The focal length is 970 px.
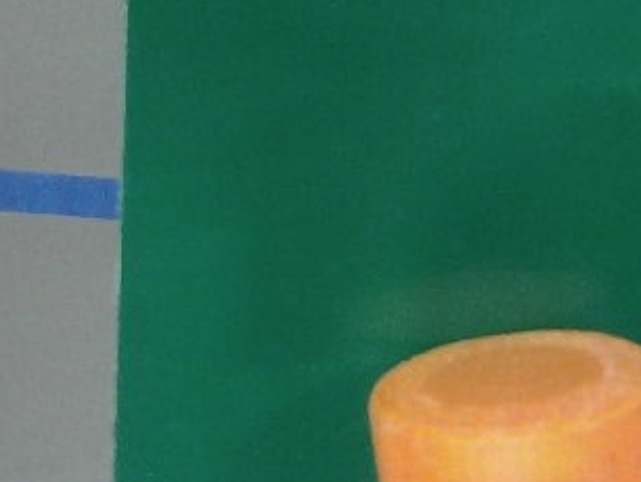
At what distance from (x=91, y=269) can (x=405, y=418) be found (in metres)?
0.127

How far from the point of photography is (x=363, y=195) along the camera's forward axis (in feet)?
0.531

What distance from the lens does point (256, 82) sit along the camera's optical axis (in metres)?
0.159

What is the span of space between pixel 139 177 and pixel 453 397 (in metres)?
0.063

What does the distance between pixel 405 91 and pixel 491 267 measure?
0.033m

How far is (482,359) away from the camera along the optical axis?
150mm

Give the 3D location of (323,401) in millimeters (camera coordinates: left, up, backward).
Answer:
(-1, -27, -169)

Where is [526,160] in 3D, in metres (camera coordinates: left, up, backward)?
(-0.034, 0.013, -0.159)

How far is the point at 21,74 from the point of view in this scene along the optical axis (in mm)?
235

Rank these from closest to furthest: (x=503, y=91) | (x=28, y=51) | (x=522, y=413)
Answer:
(x=522, y=413) → (x=503, y=91) → (x=28, y=51)

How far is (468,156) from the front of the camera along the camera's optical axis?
15.9 cm

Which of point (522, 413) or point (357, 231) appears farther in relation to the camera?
point (357, 231)

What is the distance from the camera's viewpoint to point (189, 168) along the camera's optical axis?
0.162 m

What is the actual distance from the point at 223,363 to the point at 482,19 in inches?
2.84

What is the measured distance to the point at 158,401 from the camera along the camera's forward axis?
17.1cm

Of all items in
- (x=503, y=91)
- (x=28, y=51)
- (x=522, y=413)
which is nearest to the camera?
(x=522, y=413)

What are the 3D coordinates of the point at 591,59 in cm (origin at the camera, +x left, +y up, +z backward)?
(-4.4, 3.0, -15.5)

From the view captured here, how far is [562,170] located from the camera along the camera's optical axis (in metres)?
0.159

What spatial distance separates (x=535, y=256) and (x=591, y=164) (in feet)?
0.059

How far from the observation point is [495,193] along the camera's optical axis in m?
0.160

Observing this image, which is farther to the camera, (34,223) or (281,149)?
(34,223)

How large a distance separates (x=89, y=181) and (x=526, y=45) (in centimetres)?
12.3

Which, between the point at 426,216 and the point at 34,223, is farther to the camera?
the point at 34,223
